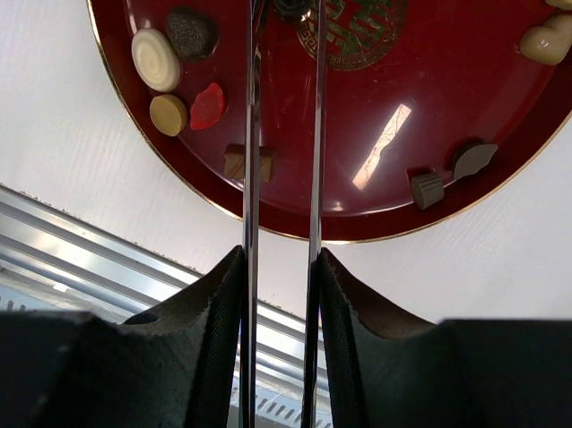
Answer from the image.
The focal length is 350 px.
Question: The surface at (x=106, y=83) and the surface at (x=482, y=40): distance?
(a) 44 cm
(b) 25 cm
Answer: b

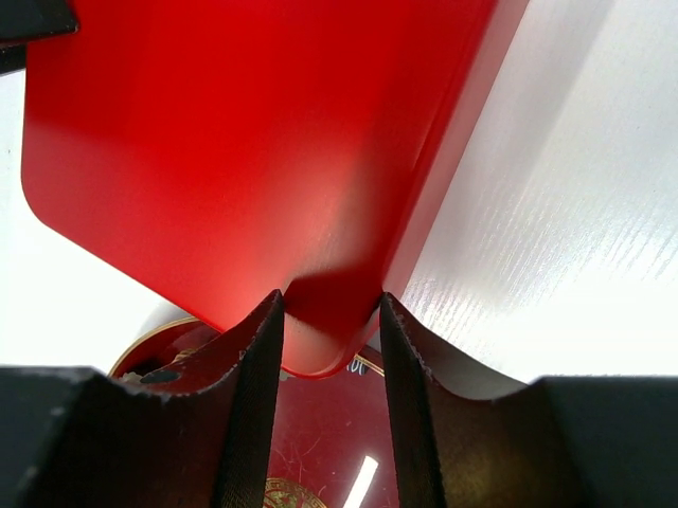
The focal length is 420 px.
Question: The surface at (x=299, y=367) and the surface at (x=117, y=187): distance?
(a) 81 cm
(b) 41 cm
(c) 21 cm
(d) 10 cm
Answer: d

